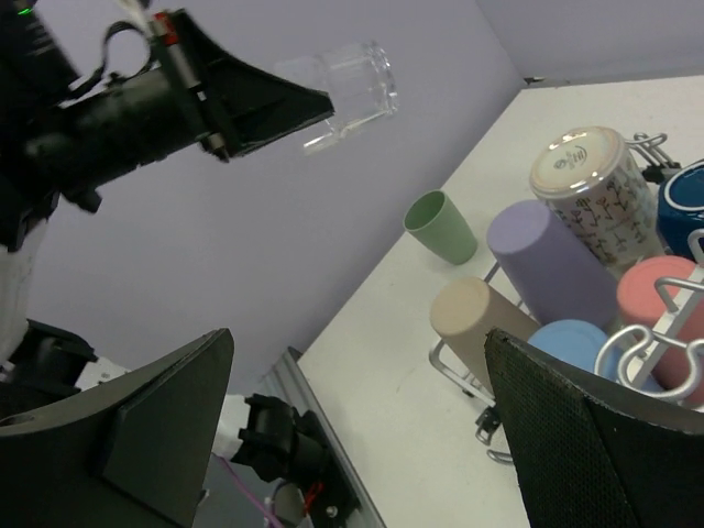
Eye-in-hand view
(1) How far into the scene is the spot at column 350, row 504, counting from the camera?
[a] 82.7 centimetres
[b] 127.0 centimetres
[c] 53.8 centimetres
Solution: c
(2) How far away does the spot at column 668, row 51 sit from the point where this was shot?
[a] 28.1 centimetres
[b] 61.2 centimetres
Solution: b
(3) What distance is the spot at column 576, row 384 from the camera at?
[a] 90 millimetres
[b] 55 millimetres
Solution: a
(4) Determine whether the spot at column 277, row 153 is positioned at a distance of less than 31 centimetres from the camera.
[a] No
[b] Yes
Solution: a
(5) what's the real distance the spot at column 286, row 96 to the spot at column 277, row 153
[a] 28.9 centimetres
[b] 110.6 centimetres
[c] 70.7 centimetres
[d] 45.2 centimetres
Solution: d
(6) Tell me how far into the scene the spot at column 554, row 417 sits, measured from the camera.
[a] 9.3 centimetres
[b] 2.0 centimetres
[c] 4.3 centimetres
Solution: a
